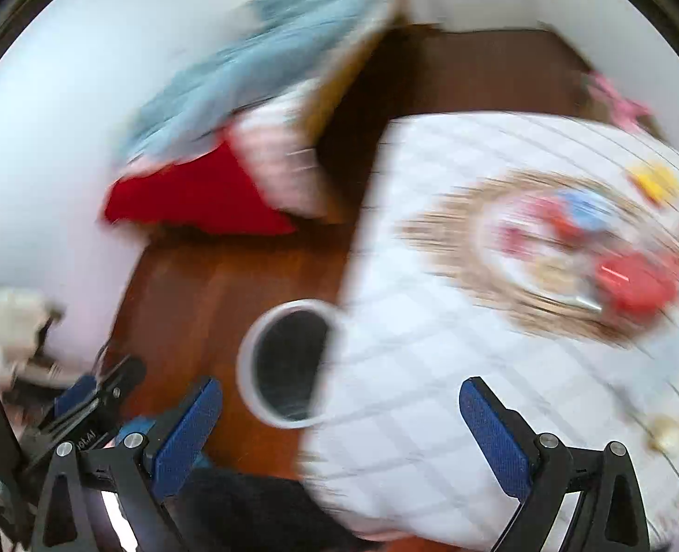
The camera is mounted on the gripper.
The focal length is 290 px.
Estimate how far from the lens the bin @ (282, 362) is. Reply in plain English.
Roughly 25.2 in.
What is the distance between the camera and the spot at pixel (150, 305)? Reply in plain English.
I'd say 54.6 in.
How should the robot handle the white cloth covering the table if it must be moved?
The items resting on it should be removed first, and the cloth should then be lifted gently to avoid snagging it.
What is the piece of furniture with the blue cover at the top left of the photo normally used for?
It is normally used for sleeping or resting.
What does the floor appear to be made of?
Dark reddish-brown wood.
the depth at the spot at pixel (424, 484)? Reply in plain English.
It's about 7.9 in away.
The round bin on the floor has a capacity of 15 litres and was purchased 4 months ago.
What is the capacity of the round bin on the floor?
15 litres.
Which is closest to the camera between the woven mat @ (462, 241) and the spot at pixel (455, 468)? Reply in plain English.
The spot at pixel (455, 468) is the nearer one.
